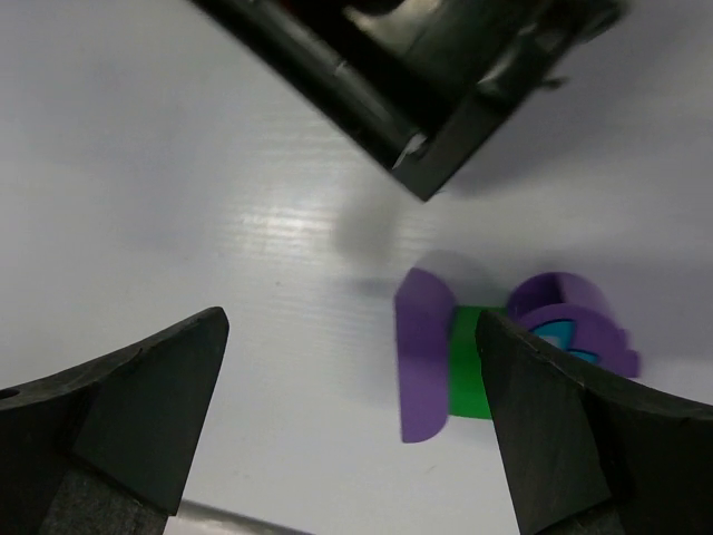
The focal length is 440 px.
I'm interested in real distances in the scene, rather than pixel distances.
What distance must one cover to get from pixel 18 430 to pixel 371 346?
0.487 ft

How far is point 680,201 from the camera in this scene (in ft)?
0.48

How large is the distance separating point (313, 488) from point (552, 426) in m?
0.19

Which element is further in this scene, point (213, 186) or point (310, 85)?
point (213, 186)

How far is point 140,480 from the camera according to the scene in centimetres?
9.5

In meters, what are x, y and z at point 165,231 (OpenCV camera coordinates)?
(-0.098, -0.017, 0.213)

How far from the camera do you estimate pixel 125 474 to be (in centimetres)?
8.9

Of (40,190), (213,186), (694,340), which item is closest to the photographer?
(694,340)

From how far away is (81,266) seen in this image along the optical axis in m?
0.24

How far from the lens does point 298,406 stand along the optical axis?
225mm

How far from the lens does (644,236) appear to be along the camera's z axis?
153mm

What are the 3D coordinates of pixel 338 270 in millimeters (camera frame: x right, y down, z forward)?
(-12, 2, 192)

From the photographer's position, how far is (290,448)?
0.24 meters

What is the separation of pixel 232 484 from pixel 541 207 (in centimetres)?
23.4

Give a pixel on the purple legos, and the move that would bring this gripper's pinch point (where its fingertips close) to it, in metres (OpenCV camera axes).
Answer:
(425,368), offset (0.027, 0.020, 0.013)

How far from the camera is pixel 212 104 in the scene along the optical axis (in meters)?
0.18

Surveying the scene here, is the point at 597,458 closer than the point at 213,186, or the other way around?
the point at 597,458

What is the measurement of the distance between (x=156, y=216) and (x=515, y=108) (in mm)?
182
